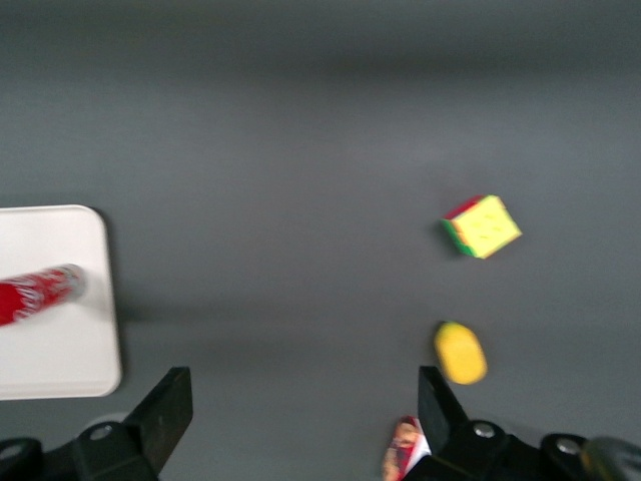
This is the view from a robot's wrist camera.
[request] I'd like the distance from the camera to the point at (237, 348). Measure in cm.
[reply] 53 cm
[request] What's the camera's distance to the point at (258, 153)? Measure in cm.
[reply] 51 cm
[request] How far off is the coke bottle seen at (38, 294) from whoever took this picture? Measure in cm.
[reply] 44 cm
[request] depth of the tray seen at (60, 351)
Measure in cm.
[reply] 53 cm
[request] What distance is the point at (624, 340) from the camera at? Measure in cm.
[reply] 53 cm
[request] I'm wondering how far the coke bottle seen at (38, 294) is from the tray seen at (60, 351). Measure in cm.
[reply] 14 cm
